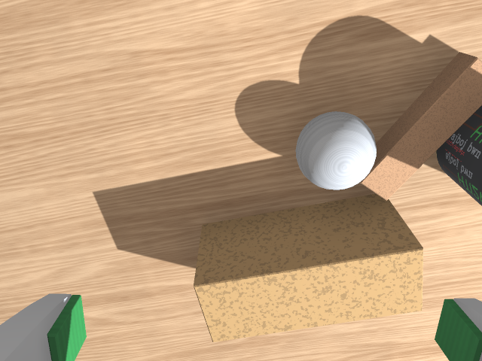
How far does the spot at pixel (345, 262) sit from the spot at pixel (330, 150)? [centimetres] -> 7.8
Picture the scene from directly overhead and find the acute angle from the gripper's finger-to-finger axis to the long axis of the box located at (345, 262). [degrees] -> 13
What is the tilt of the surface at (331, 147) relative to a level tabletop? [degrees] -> 35
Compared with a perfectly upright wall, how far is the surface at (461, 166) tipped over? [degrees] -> 0
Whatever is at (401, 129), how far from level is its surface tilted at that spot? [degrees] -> 90
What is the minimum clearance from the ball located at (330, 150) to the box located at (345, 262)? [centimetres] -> 3.1
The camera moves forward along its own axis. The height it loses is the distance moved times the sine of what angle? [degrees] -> 63
